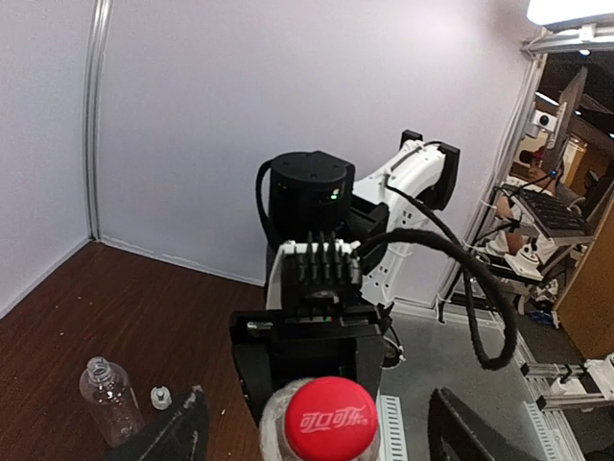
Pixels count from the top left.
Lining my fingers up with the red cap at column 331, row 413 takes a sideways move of 0.004 m to the right.
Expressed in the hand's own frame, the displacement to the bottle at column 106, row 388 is 0.245 m to the left, 0.190 m down and 0.130 m forward.
